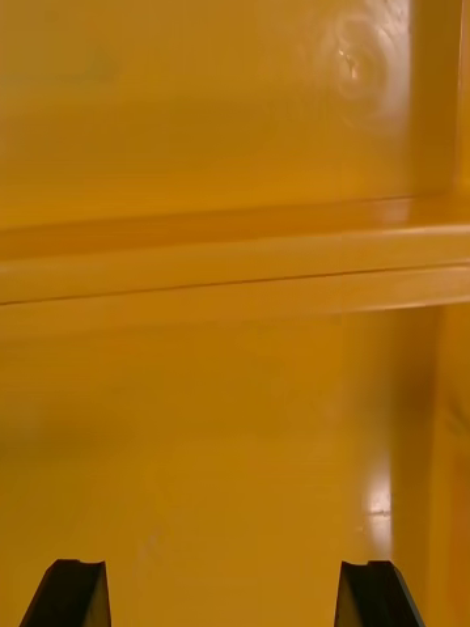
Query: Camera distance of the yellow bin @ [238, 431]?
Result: 27.3 centimeters
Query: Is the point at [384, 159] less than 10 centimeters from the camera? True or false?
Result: false
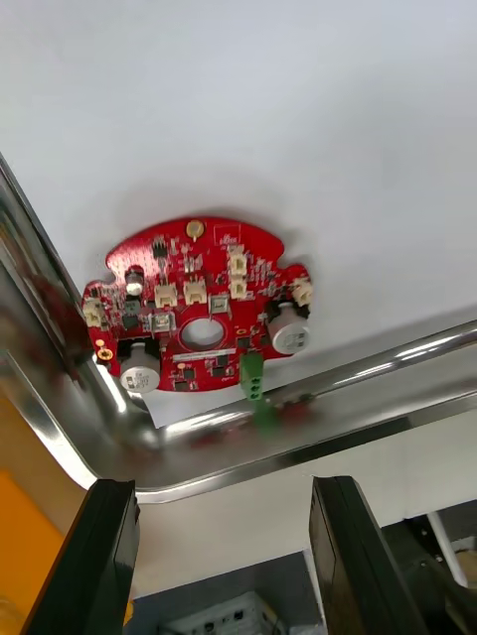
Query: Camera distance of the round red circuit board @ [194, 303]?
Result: 15.4 centimeters
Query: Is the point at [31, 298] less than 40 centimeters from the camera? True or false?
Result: true
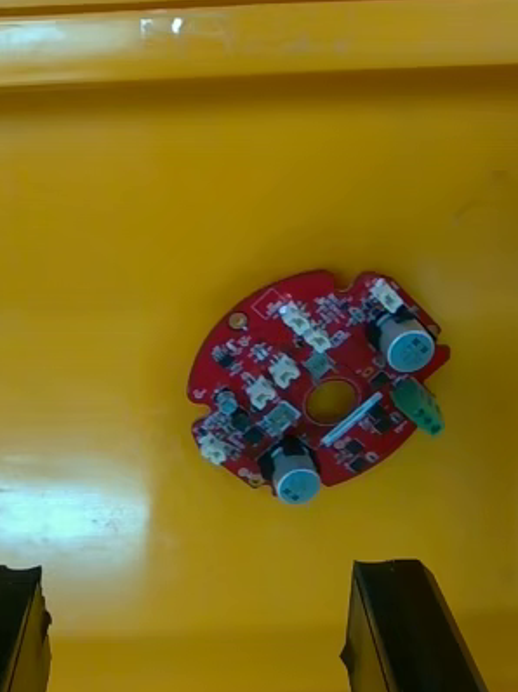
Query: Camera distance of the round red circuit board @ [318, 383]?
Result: 24.6 centimeters
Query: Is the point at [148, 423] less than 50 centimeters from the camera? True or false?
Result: true
